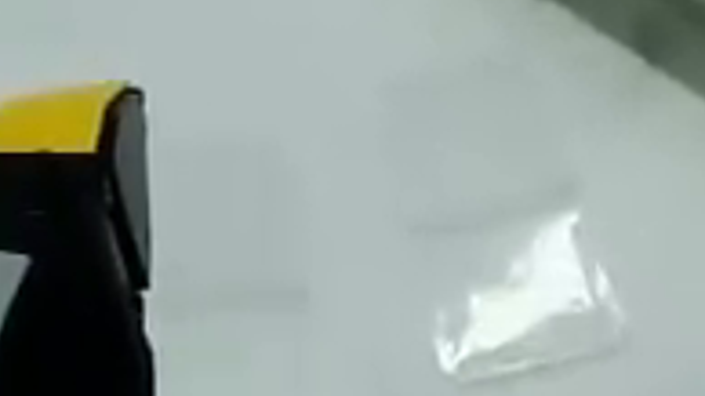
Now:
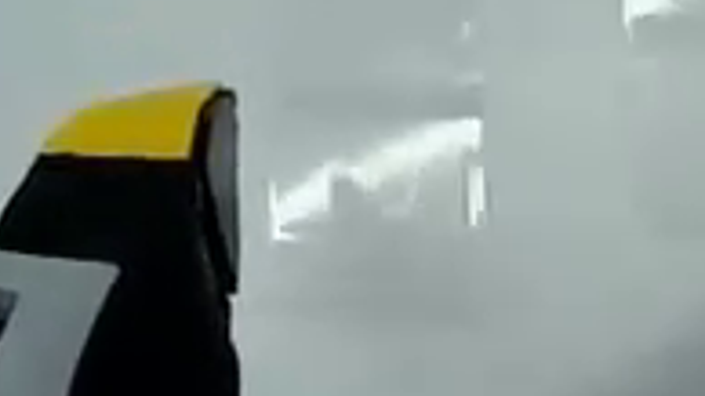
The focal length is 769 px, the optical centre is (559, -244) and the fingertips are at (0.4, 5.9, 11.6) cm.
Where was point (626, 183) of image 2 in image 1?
[423, 359]
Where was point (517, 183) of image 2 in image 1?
[335, 370]
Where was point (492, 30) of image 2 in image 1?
[299, 244]
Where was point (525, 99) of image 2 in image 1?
[333, 299]
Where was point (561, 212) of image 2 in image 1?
[372, 387]
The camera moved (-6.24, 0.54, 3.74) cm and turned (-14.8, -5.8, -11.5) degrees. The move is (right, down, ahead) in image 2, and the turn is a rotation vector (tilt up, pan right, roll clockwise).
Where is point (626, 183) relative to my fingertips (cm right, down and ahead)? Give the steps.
Same point in image 1: (423, 359)
Lens distortion: too large to triangulate
Depth by eye ≈ 16.1 cm
Right of the camera ≈ 1.6 cm
Down from the camera ≈ 10.1 cm
Offset = (right, down, depth) − fingertips = (1.6, 10.1, 16.1) − (0.4, 5.9, 11.6) = (1.2, 4.2, 4.5) cm
Is that point where the fingertips would close? no
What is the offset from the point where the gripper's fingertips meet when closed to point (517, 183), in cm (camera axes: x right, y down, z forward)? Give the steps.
Same point in image 1: (335, 370)
Lens distortion: too large to triangulate
Depth by eye ≈ 16.0 cm
Right of the camera ≈ -1.0 cm
Down from the camera ≈ 10.0 cm
Offset = (right, down, depth) − fingertips = (-1.0, 10.0, 16.0) − (0.4, 5.9, 11.6) = (-1.4, 4.1, 4.4) cm
Is that point where the fingertips would close? no
